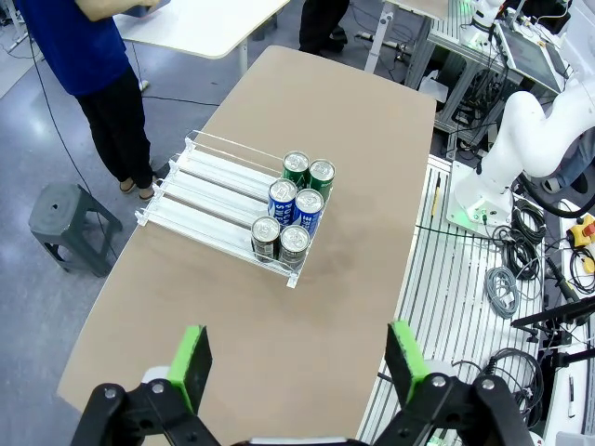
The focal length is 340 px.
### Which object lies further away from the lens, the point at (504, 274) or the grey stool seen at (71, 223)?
the grey stool seen at (71, 223)

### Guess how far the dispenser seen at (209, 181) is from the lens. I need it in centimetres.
76 cm

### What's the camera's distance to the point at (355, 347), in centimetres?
63 cm

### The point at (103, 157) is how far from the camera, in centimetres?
143 cm

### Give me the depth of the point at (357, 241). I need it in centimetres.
74 cm

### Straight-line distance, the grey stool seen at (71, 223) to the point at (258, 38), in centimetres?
201 cm

